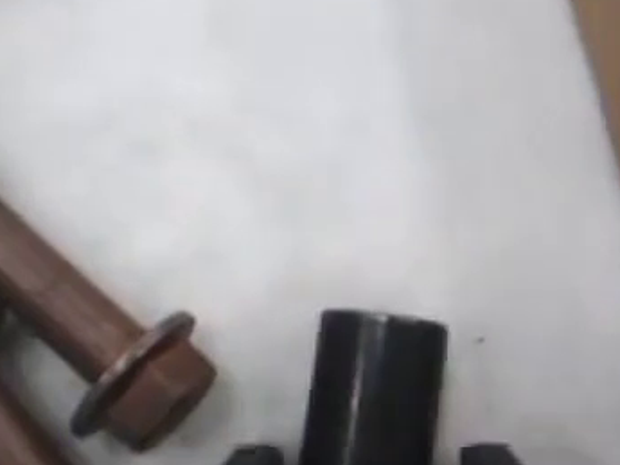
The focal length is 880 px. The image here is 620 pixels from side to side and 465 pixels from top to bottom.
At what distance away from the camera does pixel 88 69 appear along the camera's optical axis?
0.132 metres

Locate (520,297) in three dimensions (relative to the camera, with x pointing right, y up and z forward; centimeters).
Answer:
(3.1, -1.0, 12.9)

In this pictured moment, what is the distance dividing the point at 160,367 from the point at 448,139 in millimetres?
54

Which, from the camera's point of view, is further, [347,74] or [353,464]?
[347,74]

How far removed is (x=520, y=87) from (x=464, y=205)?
0.021m

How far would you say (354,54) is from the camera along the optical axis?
0.134 metres

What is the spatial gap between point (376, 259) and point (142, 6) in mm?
51

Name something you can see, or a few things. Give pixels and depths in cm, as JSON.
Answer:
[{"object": "black sleeve", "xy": [372, 413], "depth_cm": 11.2}]

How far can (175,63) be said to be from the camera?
0.132 m

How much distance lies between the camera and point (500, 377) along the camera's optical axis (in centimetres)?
12.7

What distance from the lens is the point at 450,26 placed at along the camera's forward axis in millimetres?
135

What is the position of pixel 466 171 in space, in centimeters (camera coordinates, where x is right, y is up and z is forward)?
(2.4, 0.9, 13.1)

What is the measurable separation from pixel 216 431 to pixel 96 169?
0.041 meters

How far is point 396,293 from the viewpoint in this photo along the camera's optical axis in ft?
0.420

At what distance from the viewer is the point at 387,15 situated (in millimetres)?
135

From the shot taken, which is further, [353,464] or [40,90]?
[40,90]

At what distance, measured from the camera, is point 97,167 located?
129 mm

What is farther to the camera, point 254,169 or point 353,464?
point 254,169
